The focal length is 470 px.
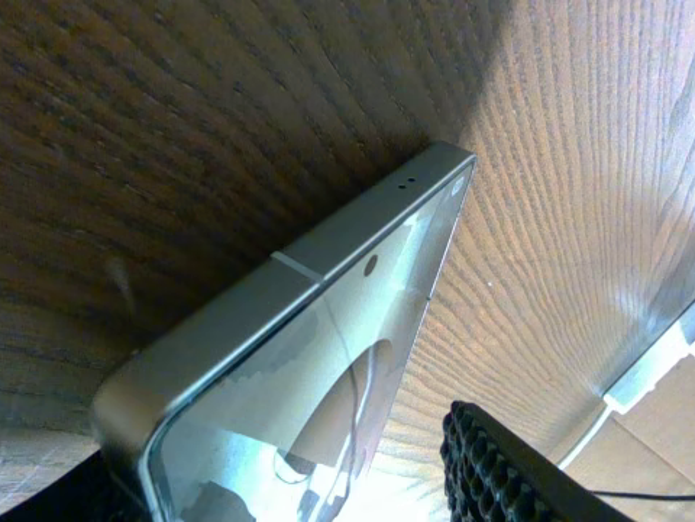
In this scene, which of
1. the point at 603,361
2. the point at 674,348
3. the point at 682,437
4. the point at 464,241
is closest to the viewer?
the point at 464,241

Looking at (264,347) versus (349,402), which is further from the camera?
(349,402)

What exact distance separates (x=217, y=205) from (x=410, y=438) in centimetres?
16.4

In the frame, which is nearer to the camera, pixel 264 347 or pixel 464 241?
pixel 264 347

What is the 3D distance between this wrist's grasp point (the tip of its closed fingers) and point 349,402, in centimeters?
1.3

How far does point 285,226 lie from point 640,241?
22.9 centimetres

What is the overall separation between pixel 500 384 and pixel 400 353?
144 mm

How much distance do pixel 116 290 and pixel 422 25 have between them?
0.205 ft

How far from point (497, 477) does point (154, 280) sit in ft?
0.197

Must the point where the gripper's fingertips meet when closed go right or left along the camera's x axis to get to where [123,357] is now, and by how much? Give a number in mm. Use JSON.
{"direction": "left", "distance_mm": 30}

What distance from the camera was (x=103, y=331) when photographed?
0.230 feet

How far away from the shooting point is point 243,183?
71 mm

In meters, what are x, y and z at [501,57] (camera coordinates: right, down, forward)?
(0.029, -0.039, 0.092)

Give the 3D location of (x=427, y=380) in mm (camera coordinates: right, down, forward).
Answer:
(29, 43, 172)

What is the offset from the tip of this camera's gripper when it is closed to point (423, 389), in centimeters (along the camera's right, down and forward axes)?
(3.5, 1.3, 8.0)

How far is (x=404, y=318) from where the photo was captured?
0.108 meters

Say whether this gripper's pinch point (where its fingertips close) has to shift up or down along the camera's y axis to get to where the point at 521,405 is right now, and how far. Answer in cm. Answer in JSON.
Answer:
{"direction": "down", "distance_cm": 5.9}

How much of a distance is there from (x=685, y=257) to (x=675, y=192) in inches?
6.33

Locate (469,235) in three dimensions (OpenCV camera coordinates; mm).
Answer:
(32, -7, 127)

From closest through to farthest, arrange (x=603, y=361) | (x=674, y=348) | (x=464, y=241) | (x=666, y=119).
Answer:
(x=464, y=241)
(x=666, y=119)
(x=603, y=361)
(x=674, y=348)

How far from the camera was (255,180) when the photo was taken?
7.2cm

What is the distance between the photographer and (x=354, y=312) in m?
0.084

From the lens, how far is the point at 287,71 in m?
0.065

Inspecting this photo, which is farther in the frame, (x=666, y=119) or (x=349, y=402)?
(x=666, y=119)

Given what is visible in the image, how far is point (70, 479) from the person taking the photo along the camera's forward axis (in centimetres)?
6.0

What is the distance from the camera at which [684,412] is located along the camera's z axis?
34.61 inches

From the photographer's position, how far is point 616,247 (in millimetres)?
225
